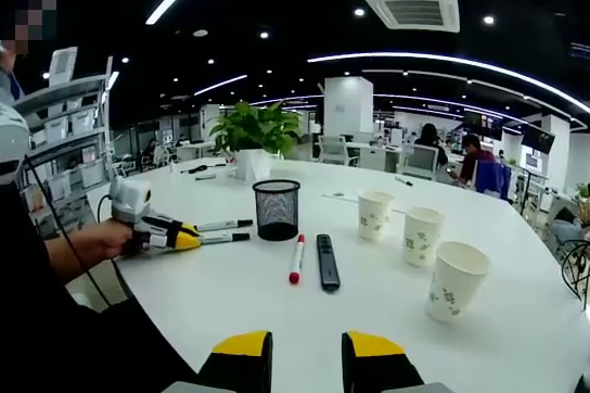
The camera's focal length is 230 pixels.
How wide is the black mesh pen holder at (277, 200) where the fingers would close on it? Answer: The black mesh pen holder at (277, 200) is roughly 7.3 cm across.
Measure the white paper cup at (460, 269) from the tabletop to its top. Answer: As it sits, the white paper cup at (460, 269) is 8.3 cm tall.
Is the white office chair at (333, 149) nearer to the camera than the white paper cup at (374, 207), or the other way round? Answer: Of the white office chair at (333, 149) and the white paper cup at (374, 207), the one nearer the lens is the white paper cup.
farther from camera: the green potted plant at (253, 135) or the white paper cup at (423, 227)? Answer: Of the green potted plant at (253, 135) and the white paper cup at (423, 227), the camera is farther from the green potted plant.
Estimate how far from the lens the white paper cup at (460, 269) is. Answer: Seen from the camera, the white paper cup at (460, 269) lies at a depth of 18.3 cm.
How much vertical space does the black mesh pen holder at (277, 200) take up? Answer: In this pose, the height of the black mesh pen holder at (277, 200) is 9.6 cm.
